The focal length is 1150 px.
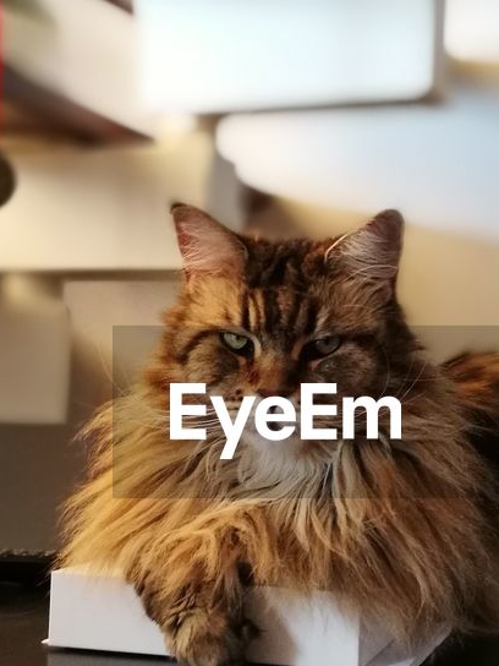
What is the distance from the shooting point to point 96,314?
1.06 meters

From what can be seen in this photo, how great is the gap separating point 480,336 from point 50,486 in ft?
1.61

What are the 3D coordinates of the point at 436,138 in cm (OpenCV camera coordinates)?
(21, -22, 130)

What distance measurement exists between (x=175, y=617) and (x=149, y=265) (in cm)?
56

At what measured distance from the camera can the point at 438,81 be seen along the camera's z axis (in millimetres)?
1246

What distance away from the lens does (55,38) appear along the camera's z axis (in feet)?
4.75

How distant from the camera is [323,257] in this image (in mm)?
767

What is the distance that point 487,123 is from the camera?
128 centimetres

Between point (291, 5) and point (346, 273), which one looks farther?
point (291, 5)

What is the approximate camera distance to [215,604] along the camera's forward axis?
62cm

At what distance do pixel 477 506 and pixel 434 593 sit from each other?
97mm

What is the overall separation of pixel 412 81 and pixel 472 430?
0.55 metres

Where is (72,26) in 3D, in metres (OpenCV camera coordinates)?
(-0.22, -0.38, 1.45)

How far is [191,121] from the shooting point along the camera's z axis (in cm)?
140

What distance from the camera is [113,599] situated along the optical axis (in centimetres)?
67

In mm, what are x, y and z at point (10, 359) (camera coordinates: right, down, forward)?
(-253, 29, 1224)

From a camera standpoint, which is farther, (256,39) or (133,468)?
(256,39)

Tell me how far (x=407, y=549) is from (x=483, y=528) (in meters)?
0.10

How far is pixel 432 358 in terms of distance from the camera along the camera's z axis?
0.80 meters

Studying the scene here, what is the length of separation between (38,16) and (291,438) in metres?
0.92
